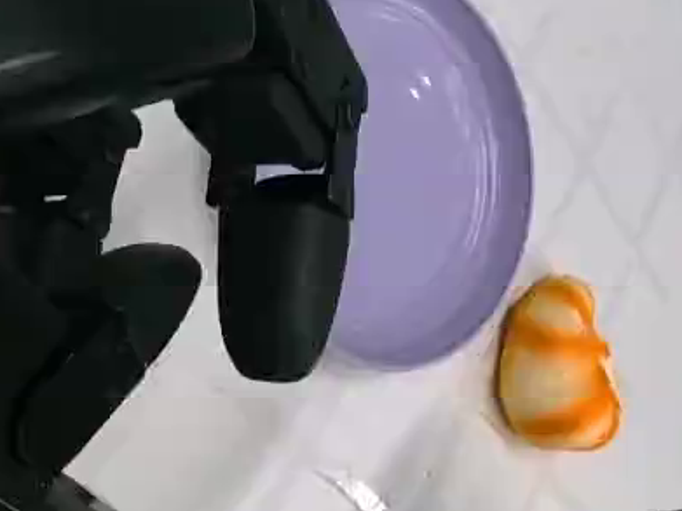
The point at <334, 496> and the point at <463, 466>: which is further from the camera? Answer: point at <463, 466>
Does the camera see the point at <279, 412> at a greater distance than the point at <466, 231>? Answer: no
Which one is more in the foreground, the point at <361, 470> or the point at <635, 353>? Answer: point at <361, 470>
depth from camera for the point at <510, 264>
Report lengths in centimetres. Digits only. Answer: 38.7
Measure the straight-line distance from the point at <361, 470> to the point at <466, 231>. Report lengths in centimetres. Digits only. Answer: 14.0
